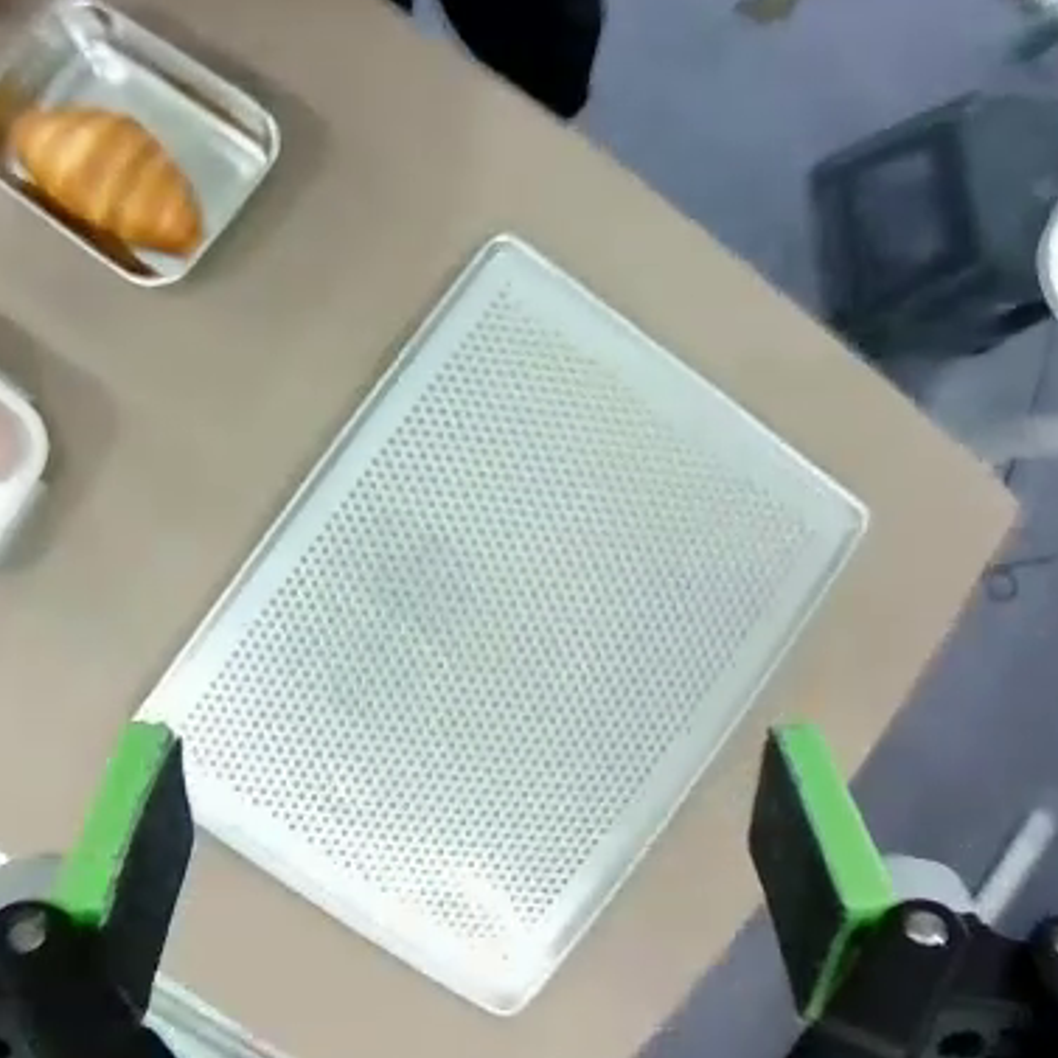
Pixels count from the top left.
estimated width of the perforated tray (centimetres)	31.1
